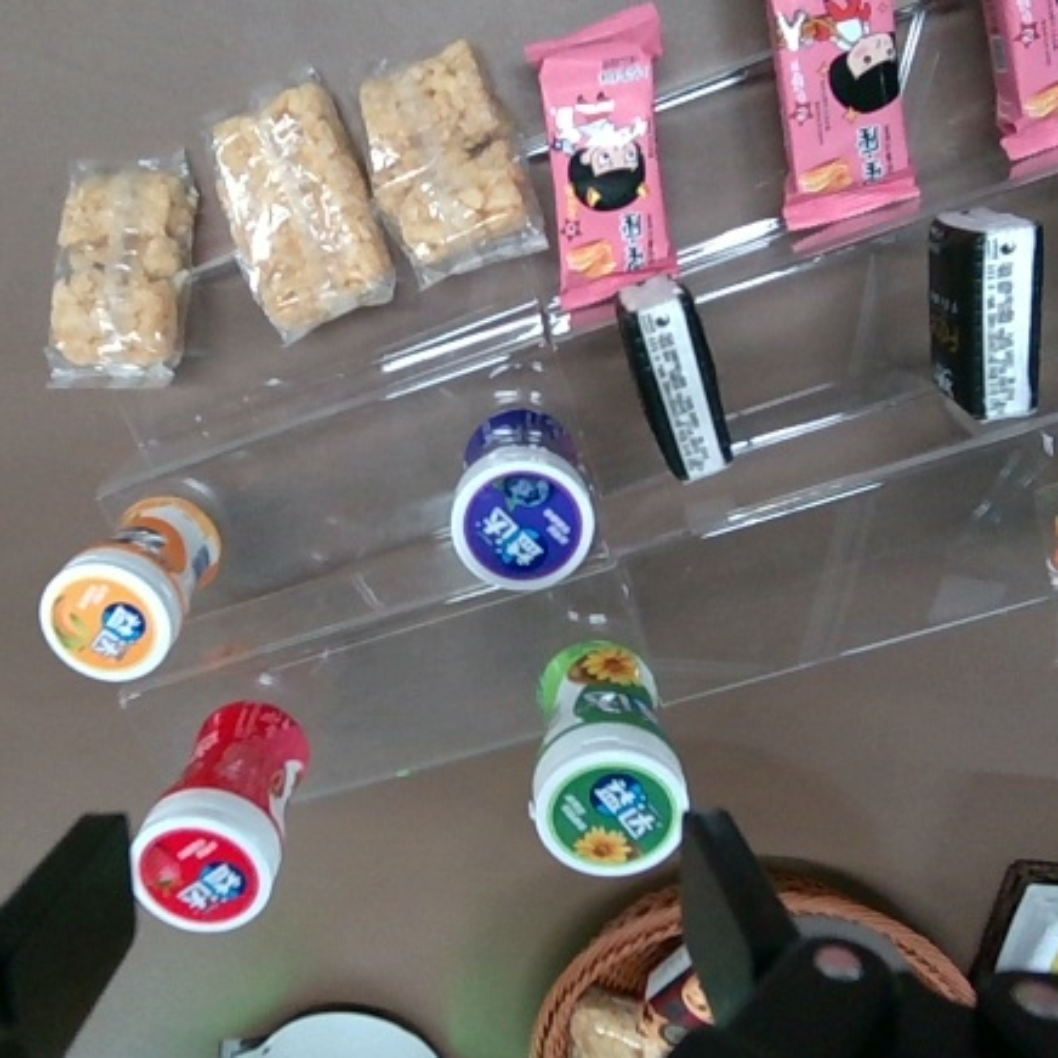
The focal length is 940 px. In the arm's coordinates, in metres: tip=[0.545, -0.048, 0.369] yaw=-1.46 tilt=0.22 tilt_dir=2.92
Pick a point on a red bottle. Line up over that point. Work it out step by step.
Red bottle: at (222, 826)
Where the gripper would land: (491, 448)
Gap right in the picture ≈ -0.096 m
Gap up in the picture ≈ -0.121 m
Picture right, in the arm's axes = (cos(yaw), sin(yaw)) = (cos(-1.46), sin(-1.46)) = (0.111, -0.994)
Picture up, in the arm's axes = (-sin(yaw), cos(yaw)) = (0.994, 0.111)
Move = gap right · picture right + gap up · picture up = -0.096 · (0.111, -0.994) + (-0.121) · (0.994, 0.111) = (-0.131, 0.082) m
New position = tip + move = (0.545, -0.048) + (-0.131, 0.082) = (0.414, 0.034) m
Distance to move = √((-0.131)² + 0.082²) = 0.155 m
Lined up before moving (within 0.02 m)? 0.155 ≥ 0.02, so no
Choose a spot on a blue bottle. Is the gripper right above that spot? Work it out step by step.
Blue bottle: at (522, 503)
Where the gripper would land: (491, 448)
Gap right in the picture ≈ 0.012 m
Gap up in the picture ≈ -0.016 m
Picture right, in the arm's axes = (cos(yaw), sin(yaw)) = (cos(-1.46), sin(-1.46)) = (0.111, -0.994)
Picture up, in the arm's axes = (-sin(yaw), cos(yaw)) = (0.994, 0.111)
Move = gap right · picture right + gap up · picture up = 0.012 · (0.111, -0.994) + (-0.016) · (0.994, 0.111) = (-0.015, -0.014) m
New position = tip + move = (0.545, -0.048) + (-0.015, -0.014) = (0.530, -0.062) m
Distance to move = √((-0.015)² + (-0.014)²) = 0.021 m
Lined up (within 0.02 m)? 0.021 ≥ 0.02, so no
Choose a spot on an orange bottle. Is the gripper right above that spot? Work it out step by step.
Orange bottle: at (124, 593)
Where the gripper would land: (491, 448)
Gap right in the picture ≈ -0.147 m
Gap up in the picture ≈ -0.055 m
Picture right, in the arm's axes = (cos(yaw), sin(yaw)) = (cos(-1.46), sin(-1.46)) = (0.111, -0.994)
Picture up, in the arm's axes = (-sin(yaw), cos(yaw)) = (0.994, 0.111)
Move = gap right · picture right + gap up · picture up = -0.147 · (0.111, -0.994) + (-0.055) · (0.994, 0.111) = (-0.071, 0.140) m
New position = tip + move = (0.545, -0.048) + (-0.071, 0.140) = (0.474, 0.092) m
Distance to move = √((-0.071)² + 0.140²) = 0.157 m
Lined up (within 0.02 m)? 0.157 ≥ 0.02, so no
